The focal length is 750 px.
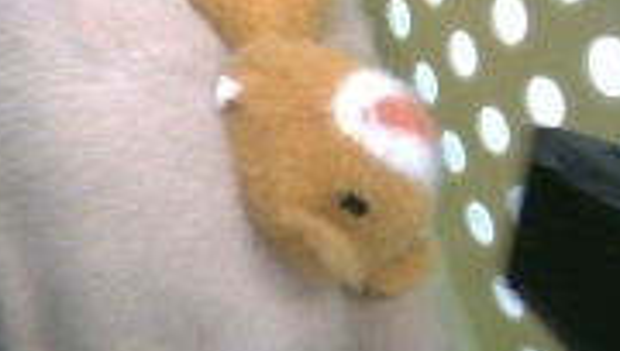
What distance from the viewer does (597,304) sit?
8.9 cm

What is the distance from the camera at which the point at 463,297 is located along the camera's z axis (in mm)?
166

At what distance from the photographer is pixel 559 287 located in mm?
95

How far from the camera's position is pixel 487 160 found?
0.483ft

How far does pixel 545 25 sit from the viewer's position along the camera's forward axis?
12.7 cm

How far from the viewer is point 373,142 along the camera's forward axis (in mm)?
123

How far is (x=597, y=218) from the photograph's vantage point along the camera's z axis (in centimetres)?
8.7

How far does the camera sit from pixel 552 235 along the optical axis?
9.5 centimetres

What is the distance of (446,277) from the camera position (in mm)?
170
